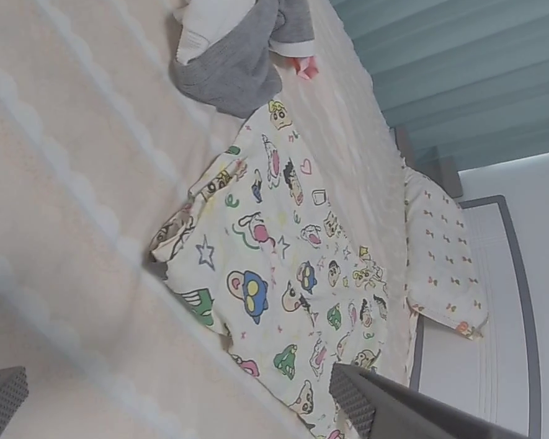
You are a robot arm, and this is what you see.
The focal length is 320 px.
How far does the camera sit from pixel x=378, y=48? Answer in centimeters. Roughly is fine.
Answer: 147
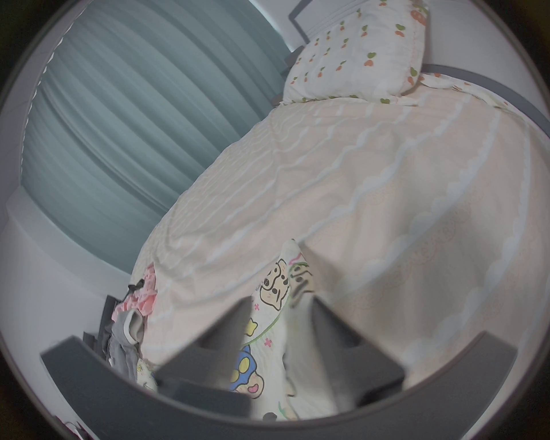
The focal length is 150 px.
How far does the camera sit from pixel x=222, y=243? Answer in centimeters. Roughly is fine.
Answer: 26
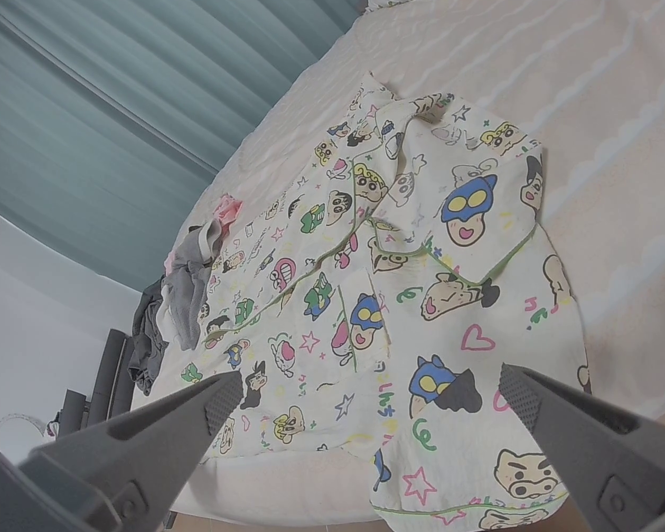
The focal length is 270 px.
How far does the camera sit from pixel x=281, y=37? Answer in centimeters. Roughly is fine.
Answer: 118
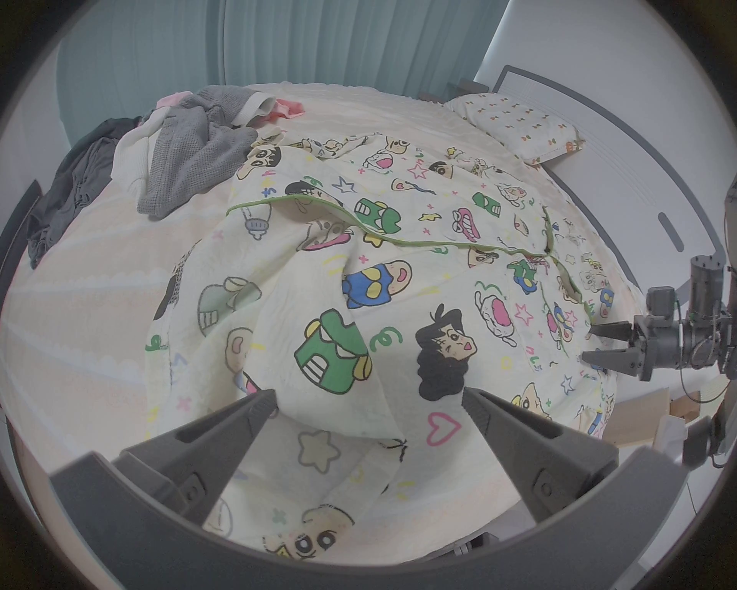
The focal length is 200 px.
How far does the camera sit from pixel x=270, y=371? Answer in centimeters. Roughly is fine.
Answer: 10
